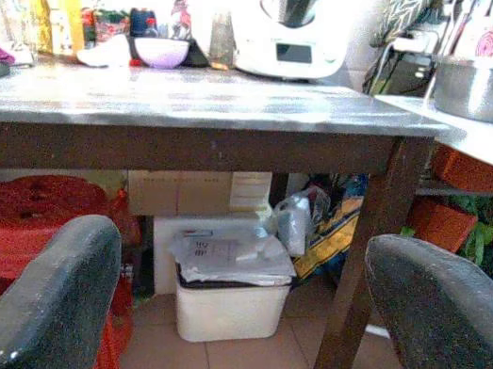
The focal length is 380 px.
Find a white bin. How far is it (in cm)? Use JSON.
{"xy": [224, 312], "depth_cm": 101.7}
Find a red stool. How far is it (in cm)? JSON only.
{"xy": [8, 218], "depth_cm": 74.3}
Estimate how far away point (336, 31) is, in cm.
92.2
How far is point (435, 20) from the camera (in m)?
0.954
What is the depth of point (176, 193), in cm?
109.8
